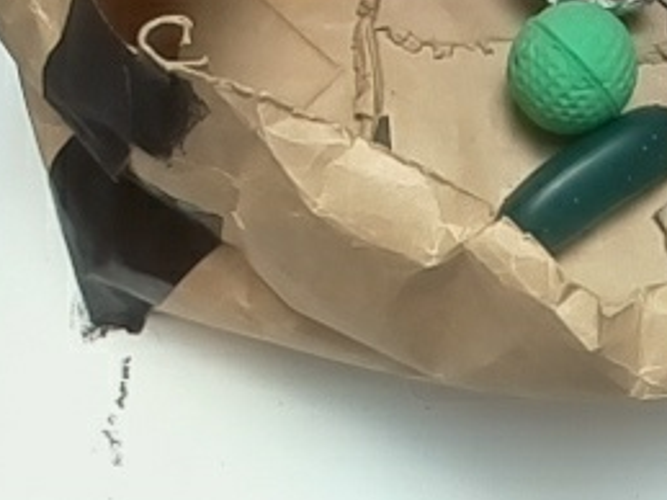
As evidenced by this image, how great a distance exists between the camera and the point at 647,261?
27.5 cm

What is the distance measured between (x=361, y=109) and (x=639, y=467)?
14.6 centimetres

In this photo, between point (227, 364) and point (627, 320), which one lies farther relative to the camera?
point (227, 364)

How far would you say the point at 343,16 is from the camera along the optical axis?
306mm

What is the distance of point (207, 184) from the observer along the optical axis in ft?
0.602

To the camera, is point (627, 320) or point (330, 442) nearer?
point (627, 320)

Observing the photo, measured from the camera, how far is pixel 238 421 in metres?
0.261

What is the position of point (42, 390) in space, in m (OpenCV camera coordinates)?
(-0.092, 0.043, 0.267)

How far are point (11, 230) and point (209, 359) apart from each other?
0.077 metres

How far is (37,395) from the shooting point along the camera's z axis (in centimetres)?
26.7

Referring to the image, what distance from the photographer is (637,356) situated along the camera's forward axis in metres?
0.160

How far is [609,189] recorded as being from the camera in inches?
10.50

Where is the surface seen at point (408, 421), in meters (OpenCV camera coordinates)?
(0.023, 0.052, 0.257)

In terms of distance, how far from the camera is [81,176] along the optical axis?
232mm

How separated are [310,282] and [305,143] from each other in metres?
0.030

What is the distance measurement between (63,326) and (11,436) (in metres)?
0.038

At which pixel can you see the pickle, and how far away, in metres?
(596, 173), 0.265 metres
